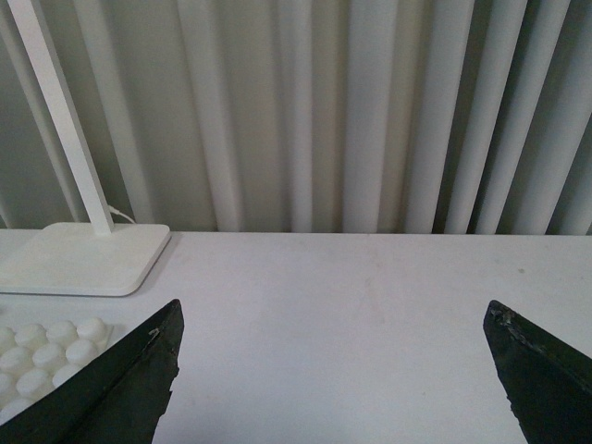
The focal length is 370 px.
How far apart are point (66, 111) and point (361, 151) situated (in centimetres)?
40.8

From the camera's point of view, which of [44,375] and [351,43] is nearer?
[44,375]

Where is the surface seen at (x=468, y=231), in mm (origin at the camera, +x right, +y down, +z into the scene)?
(301, 9, 642)

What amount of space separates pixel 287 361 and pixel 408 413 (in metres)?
0.127

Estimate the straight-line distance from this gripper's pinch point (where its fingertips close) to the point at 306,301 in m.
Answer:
0.376

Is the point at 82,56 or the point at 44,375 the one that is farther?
the point at 82,56

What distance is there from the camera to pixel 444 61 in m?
0.492

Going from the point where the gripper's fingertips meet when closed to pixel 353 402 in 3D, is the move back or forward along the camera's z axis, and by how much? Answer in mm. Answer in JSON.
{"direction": "forward", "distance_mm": 242}

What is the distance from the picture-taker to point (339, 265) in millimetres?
537

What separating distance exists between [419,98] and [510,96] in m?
0.125

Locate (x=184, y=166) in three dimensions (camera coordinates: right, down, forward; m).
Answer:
(-0.193, -0.103, 0.634)

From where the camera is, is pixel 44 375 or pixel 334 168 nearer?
pixel 44 375

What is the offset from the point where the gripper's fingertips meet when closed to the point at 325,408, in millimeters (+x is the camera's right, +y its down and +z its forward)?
(19, 145, 238)

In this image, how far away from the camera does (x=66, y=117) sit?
1.547 ft

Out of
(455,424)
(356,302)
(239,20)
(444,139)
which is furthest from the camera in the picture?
(444,139)

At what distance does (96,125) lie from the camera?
59.4 centimetres

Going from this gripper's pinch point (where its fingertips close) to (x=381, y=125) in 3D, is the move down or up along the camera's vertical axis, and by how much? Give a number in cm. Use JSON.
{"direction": "up", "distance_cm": 17.1}

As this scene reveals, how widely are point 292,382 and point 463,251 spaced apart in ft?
1.121

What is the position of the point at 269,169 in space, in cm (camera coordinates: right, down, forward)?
(-4.5, -9.6, 62.5)

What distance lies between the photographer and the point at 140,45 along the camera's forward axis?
53.0cm

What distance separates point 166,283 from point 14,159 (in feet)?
1.275

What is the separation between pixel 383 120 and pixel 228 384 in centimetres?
40.5

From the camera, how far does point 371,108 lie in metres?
0.529

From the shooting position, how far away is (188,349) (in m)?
0.403

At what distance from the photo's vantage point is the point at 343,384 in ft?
1.182

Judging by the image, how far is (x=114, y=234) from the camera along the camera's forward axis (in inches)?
23.03

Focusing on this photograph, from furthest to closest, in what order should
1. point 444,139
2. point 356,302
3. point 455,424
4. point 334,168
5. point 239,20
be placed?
point 334,168 > point 444,139 > point 239,20 > point 356,302 > point 455,424
